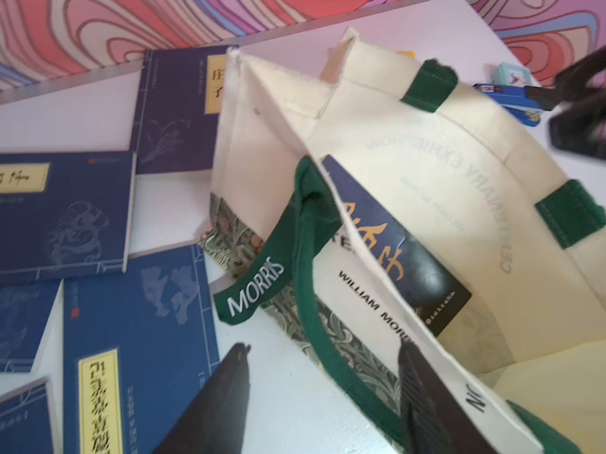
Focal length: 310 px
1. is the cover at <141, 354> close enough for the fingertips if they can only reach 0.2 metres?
no
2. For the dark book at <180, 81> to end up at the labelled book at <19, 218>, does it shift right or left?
left
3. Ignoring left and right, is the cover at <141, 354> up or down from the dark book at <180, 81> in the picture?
down
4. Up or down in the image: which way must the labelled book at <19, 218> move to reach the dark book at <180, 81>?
up
